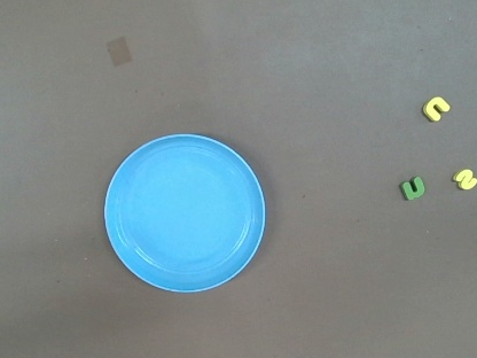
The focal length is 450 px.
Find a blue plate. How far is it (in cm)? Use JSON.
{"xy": [186, 207], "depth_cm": 56.5}
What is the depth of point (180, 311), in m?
0.601
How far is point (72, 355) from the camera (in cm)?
62.3
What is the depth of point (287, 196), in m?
0.561
